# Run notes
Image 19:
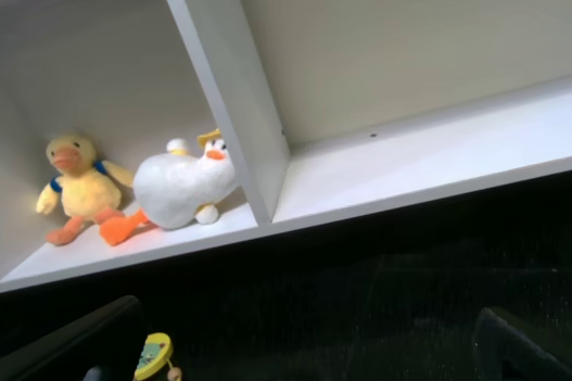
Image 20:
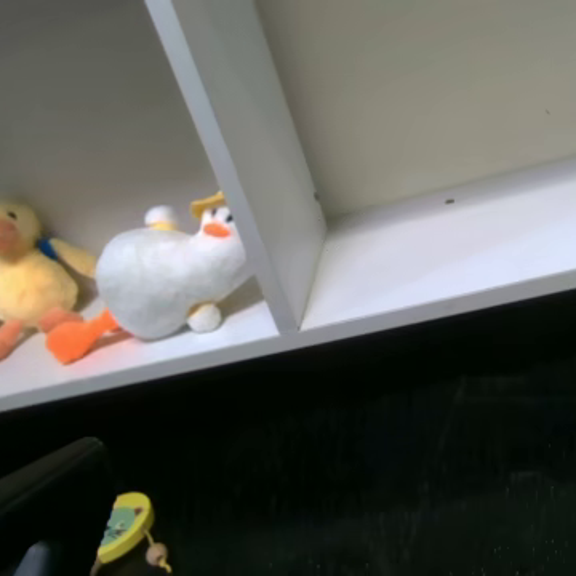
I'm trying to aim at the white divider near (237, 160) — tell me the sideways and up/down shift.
Translate 71 mm to the left and 3 mm up.
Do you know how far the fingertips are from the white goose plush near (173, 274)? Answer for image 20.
approx 270 mm
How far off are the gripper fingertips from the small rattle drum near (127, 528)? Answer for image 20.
About 287 mm from the small rattle drum near (127, 528).
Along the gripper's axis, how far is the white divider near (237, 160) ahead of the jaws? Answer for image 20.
Something like 205 mm.
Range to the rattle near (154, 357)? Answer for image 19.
319 mm from the camera.
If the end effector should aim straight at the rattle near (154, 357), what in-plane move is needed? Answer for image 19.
Adjust 147 mm to the left and 205 mm down.
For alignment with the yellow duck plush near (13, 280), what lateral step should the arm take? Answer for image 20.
290 mm to the left, roughly.
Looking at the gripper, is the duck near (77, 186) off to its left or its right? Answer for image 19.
For the duck near (77, 186), it's left.
